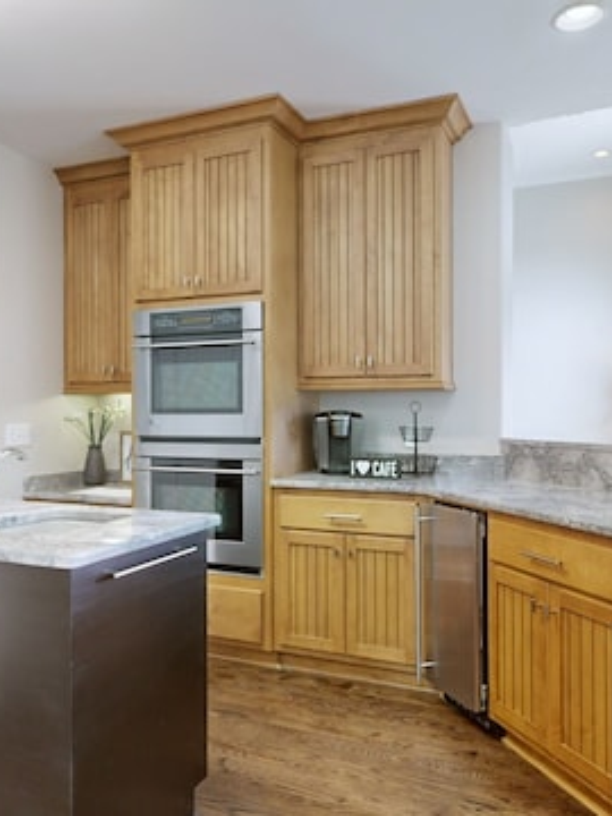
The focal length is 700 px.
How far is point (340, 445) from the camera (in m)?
3.424
